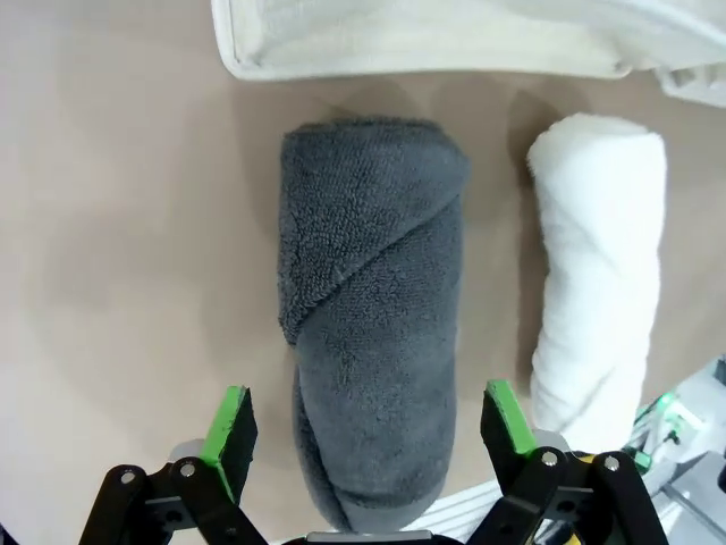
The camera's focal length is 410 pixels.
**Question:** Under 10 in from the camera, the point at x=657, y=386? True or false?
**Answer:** false

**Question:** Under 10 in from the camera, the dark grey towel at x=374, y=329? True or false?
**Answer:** true

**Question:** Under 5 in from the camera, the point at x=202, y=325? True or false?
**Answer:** false

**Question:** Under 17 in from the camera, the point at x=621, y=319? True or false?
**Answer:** true

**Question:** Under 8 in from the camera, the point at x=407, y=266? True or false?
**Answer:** true

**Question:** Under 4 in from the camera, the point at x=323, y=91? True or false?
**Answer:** false

